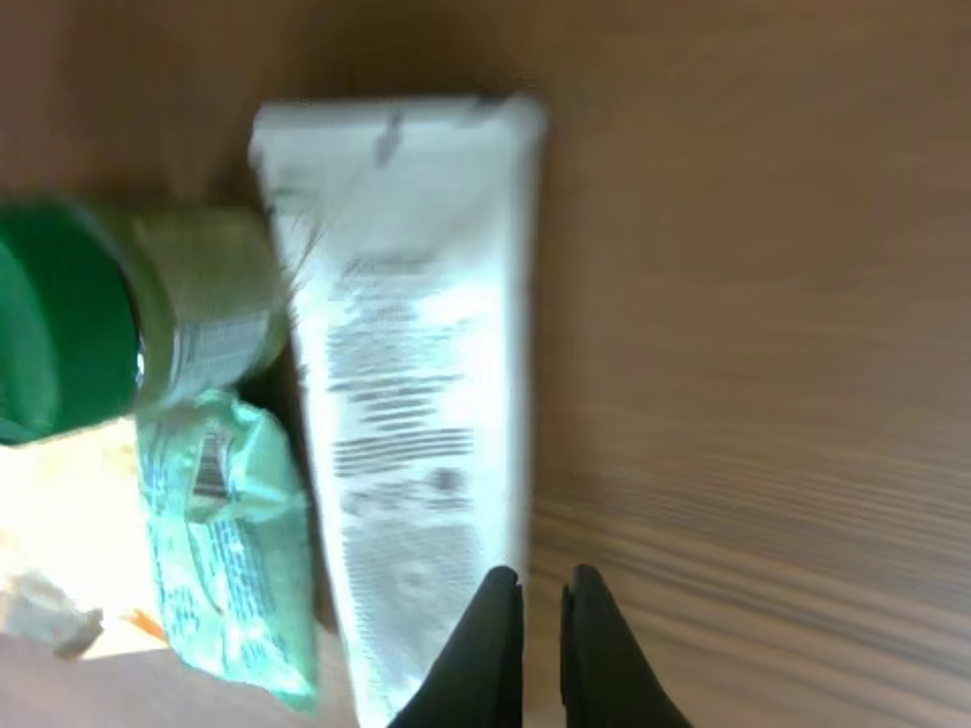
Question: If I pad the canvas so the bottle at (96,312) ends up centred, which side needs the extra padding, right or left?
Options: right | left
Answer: left

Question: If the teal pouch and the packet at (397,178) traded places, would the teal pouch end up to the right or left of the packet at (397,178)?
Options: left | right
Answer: right

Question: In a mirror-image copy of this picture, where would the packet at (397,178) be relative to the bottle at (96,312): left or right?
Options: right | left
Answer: left

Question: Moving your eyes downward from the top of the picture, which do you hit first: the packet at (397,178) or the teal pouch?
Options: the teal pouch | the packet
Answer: the packet

